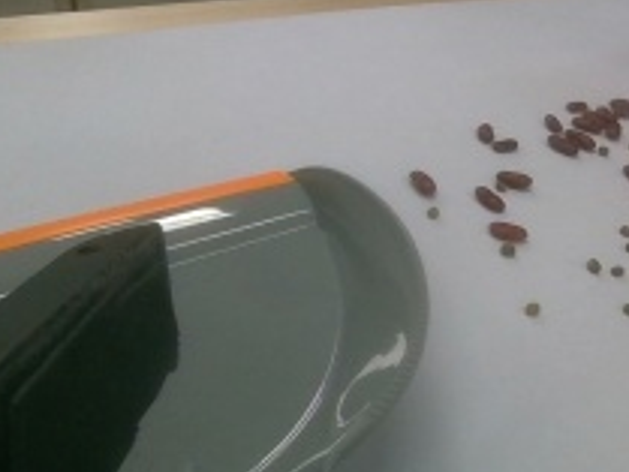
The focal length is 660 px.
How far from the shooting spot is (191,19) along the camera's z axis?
47.8 centimetres

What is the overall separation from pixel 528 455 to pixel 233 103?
0.741 feet

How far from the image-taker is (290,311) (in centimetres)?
21.6

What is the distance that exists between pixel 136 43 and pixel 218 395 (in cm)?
26.1

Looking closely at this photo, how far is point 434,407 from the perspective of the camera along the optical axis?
0.189m

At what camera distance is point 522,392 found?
19.4 centimetres

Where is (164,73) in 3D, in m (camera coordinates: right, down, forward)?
(-0.078, -0.086, 0.356)

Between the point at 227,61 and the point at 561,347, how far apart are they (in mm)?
251

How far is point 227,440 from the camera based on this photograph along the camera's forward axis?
0.178m

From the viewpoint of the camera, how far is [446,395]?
0.193 m

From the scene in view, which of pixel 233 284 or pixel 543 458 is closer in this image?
pixel 543 458

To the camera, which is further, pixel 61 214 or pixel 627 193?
pixel 627 193

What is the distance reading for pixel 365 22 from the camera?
1.457 ft

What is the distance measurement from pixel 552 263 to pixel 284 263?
0.338 feet

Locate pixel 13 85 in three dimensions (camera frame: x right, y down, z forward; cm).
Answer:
(-14.3, -7.3, 33.3)

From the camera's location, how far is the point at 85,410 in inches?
2.91

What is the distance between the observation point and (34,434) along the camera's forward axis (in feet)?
0.217

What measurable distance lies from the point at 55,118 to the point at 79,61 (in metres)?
0.063

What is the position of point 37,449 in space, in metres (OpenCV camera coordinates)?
(-0.026, 0.020, 0.067)

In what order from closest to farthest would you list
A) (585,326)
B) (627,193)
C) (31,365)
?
1. (31,365)
2. (585,326)
3. (627,193)

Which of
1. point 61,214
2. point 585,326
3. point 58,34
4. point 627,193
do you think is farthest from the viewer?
point 58,34

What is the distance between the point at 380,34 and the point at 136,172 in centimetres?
21.6

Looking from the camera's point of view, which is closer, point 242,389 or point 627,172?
point 242,389
